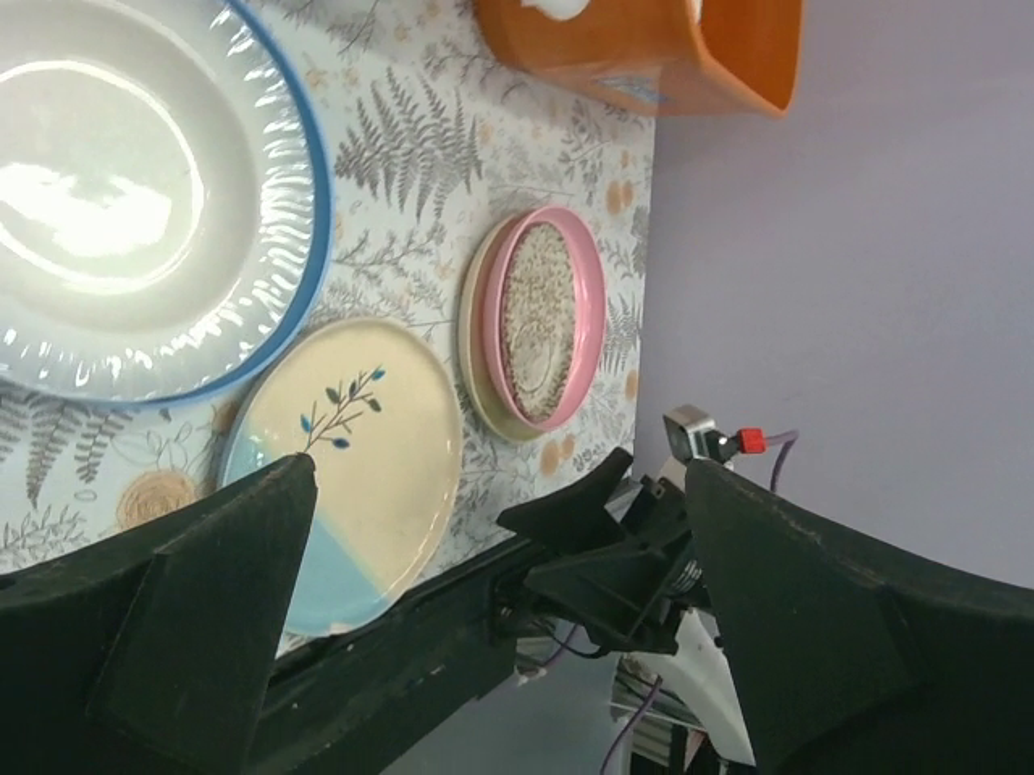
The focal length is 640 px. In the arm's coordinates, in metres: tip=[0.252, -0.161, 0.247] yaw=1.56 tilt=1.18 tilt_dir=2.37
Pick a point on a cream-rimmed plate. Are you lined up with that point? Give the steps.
Cream-rimmed plate: at (361, 396)
Going straight down, the gripper lands at: (93, 402)
Error right in the picture ≈ 0.177 m
Error up in the picture ≈ -0.022 m
Picture right, in the arm's axes = (cos(yaw), sin(yaw)) = (cos(1.56), sin(1.56)) = (0.011, 1.000)
Picture up, in the arm's axes = (-sin(yaw), cos(yaw)) = (-1.000, 0.011)
Move = error right × picture right + error up × picture up = 0.177 × (0.011, 1.000) + (-0.022) × (-1.000, 0.011) = (0.024, 0.177) m
Target = tip + move = (0.252, -0.161) + (0.024, 0.177) = (0.276, 0.016) m
Distance to move = √(0.024² + 0.177²) = 0.179 m
Lined up (within 0.02 m)? 0.179 ≥ 0.02, so no
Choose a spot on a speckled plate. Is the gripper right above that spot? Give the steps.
Speckled plate: at (490, 407)
Going straight down, the gripper lands at: (93, 402)
Error right in the picture ≈ 0.316 m
Error up in the picture ≈ -0.048 m
Picture right, in the arm's axes = (cos(yaw), sin(yaw)) = (cos(1.56), sin(1.56)) = (0.011, 1.000)
Picture up, in the arm's axes = (-sin(yaw), cos(yaw)) = (-1.000, 0.011)
Move = error right × picture right + error up × picture up = 0.316 × (0.011, 1.000) + (-0.048) × (-1.000, 0.011) = (0.051, 0.315) m
Target = tip + move = (0.252, -0.161) + (0.051, 0.315) = (0.303, 0.154) m
Distance to move = √(0.051² + 0.315²) = 0.319 m
Lined up (within 0.02 m)? 0.319 ≥ 0.02, so no
